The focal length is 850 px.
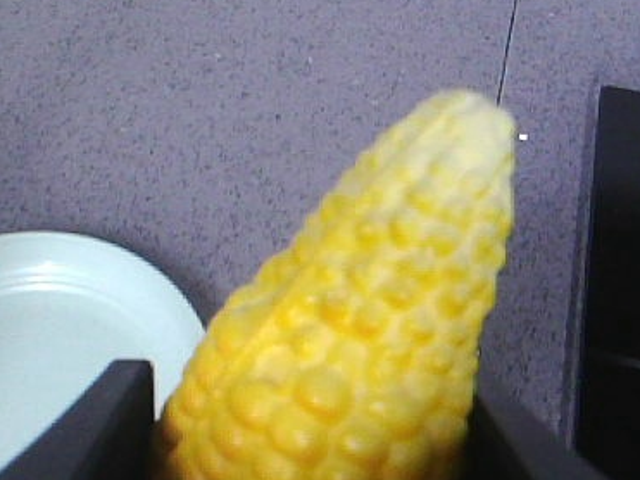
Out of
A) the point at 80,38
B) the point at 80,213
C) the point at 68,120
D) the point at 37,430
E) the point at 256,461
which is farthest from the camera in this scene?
the point at 80,38

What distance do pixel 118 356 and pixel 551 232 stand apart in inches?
9.75

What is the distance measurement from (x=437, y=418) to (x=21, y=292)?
1.261ft

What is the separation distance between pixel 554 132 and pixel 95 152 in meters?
0.279

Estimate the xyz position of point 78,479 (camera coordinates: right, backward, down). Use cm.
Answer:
(-2.4, -8.5, 2.3)

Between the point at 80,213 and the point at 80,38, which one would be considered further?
the point at 80,38

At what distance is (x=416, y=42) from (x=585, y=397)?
0.256 meters

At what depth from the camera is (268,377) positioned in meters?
0.099

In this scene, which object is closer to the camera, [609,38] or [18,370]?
[18,370]

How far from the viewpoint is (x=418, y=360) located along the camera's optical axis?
10.0cm

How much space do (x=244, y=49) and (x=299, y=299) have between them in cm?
47.5

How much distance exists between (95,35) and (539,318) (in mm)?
334

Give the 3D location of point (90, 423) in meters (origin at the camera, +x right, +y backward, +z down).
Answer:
(-0.026, -0.096, 0.020)

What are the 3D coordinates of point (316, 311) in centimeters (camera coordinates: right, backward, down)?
(0.0, -10.2, 0.9)

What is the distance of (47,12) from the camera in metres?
0.570

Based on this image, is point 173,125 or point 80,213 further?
point 173,125

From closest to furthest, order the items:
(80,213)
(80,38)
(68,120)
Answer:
(80,213), (68,120), (80,38)

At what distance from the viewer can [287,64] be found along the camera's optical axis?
1.807 ft

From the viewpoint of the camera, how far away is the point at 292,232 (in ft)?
1.587

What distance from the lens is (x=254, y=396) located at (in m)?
0.098

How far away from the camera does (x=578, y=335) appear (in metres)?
0.455

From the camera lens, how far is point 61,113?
52.5 centimetres

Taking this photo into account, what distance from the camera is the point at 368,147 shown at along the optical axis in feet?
1.695
